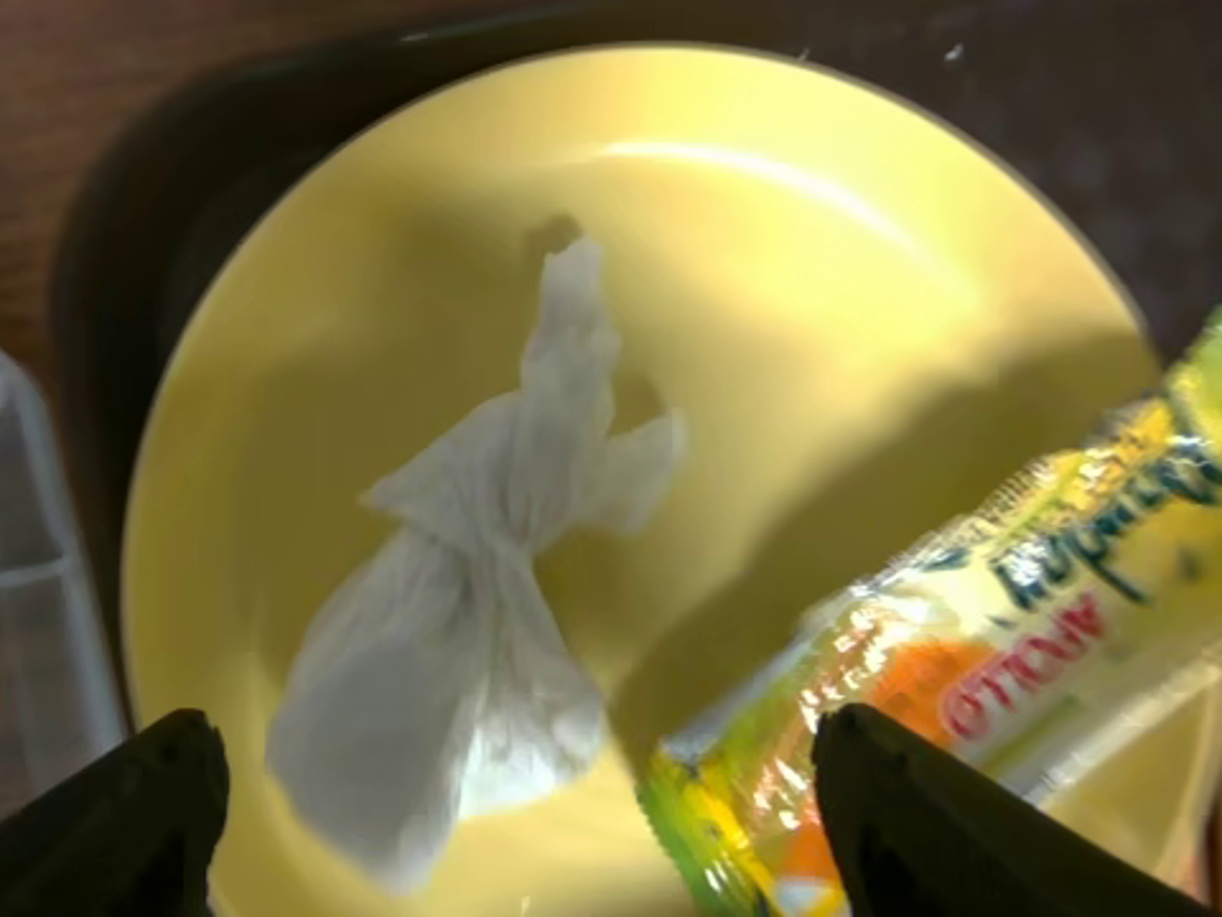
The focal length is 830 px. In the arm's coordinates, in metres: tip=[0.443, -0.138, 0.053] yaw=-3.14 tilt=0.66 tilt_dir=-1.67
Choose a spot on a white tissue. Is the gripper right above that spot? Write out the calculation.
White tissue: at (439, 724)
Going straight down, the gripper lands at: (490, 713)
Error right in the image: about -0.008 m
Error up in the image: about -0.001 m
Image right, in the arm's axes = (cos(yaw), sin(yaw)) = (cos(-3.14), sin(-3.14)) = (-1.000, -0.002)
Image up, in the arm's axes = (-sin(yaw), cos(yaw)) = (0.002, -1.000)
Move = error right * image right + error up * image up = -0.008 * (-1.000, -0.002) + (-0.001) * (0.002, -1.000) = (0.008, 0.001) m
Target = tip + move = (0.443, -0.138) + (0.008, 0.001) = (0.451, -0.137) m
Length of the move = sqrt(0.008^2 + 0.001^2) = 0.008 m
Lined up (within 0.02 m)? 0.008 < 0.02, so yes
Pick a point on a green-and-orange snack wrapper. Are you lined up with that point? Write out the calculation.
Green-and-orange snack wrapper: at (1060, 612)
Going straight down, the gripper lands at: (490, 713)
Error right in the image: about 0.096 m
Error up in the image: about 0.018 m
Image right, in the arm's axes = (cos(yaw), sin(yaw)) = (cos(-3.14), sin(-3.14)) = (-1.000, -0.002)
Image up, in the arm's axes = (-sin(yaw), cos(yaw)) = (0.002, -1.000)
Move = error right * image right + error up * image up = 0.096 * (-1.000, -0.002) + 0.018 * (0.002, -1.000) = (-0.096, -0.018) m
Target = tip + move = (0.443, -0.138) + (-0.096, -0.018) = (0.347, -0.156) m
Length of the move = sqrt((-0.096)^2 + (-0.018)^2) = 0.098 m
Lined up (within 0.02 m)? 0.098 >= 0.02, so no
